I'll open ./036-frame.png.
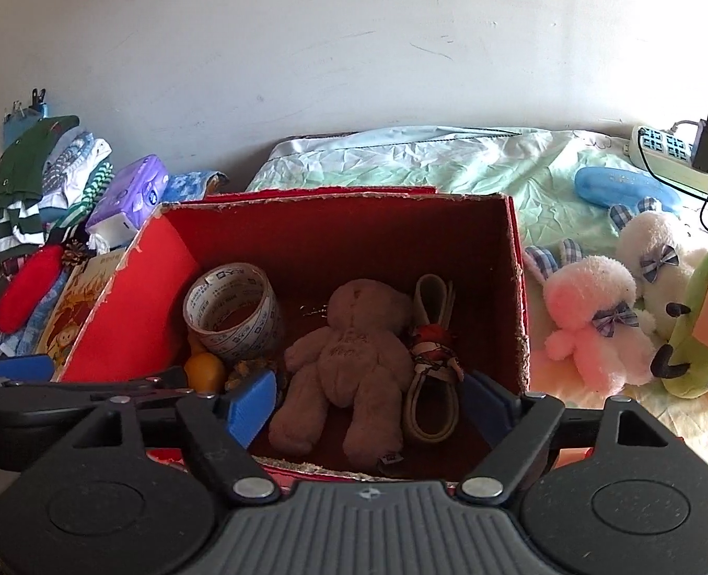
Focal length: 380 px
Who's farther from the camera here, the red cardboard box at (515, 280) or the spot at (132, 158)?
The spot at (132, 158)

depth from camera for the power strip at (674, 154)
0.39 m

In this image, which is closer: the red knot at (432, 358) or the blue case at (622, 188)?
The red knot

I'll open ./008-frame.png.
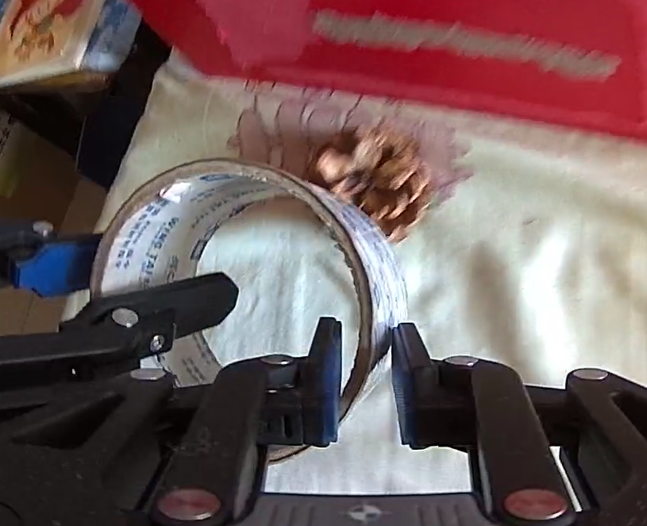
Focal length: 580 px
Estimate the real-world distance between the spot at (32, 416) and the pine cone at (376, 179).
0.18 m

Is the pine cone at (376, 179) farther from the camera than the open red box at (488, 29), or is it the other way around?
The pine cone

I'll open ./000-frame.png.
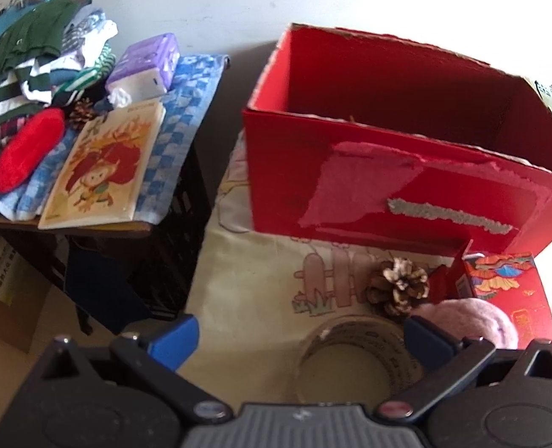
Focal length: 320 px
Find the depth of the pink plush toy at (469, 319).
0.14 m

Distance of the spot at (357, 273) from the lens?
0.26 m

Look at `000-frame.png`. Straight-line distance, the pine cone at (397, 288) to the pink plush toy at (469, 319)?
0.07 m

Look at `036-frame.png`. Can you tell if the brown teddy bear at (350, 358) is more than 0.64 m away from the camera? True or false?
False

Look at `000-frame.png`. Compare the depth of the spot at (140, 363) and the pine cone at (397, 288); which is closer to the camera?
The spot at (140, 363)

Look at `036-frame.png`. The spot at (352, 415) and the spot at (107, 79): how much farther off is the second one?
0.30 m

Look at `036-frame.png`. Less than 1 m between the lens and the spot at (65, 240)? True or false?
True

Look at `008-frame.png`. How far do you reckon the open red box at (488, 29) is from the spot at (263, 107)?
0.14 m

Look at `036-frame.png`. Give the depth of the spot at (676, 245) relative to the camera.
0.27 m

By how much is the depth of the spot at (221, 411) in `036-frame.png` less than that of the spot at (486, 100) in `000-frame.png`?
0.21 m

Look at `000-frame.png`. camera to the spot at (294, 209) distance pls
0.25 m

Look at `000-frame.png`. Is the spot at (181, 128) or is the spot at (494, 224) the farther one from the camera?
The spot at (181, 128)

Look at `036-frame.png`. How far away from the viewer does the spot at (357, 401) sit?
0.27 m

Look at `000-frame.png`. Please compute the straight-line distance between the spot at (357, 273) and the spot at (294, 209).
0.08 m

